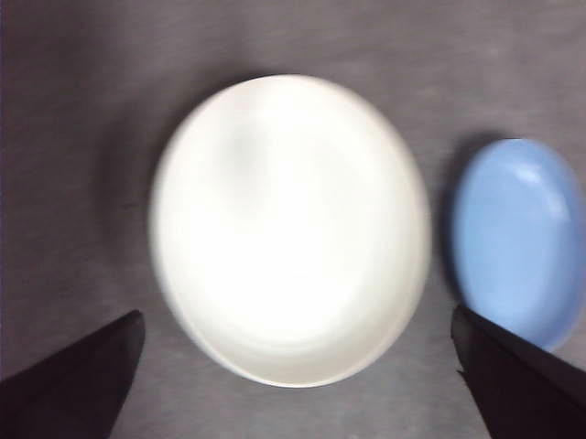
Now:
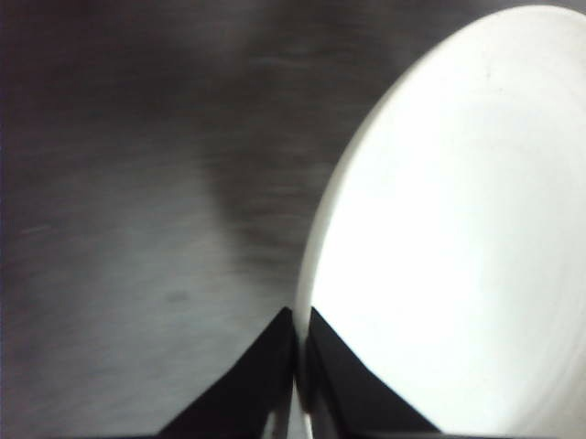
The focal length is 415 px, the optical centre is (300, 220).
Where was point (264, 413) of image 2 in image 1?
on the gripper
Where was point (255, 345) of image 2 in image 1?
on the gripper
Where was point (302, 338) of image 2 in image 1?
on the gripper
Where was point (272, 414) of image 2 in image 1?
on the gripper
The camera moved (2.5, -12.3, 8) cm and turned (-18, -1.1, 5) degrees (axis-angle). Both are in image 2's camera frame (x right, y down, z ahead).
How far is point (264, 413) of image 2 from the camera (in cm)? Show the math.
Match in image 1: it moves with the camera, so can't triangulate
Depth by eye ≈ 7.5 cm
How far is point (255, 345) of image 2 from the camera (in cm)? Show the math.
Match in image 1: it moves with the camera, so can't triangulate
Depth by eye ≈ 9.8 cm
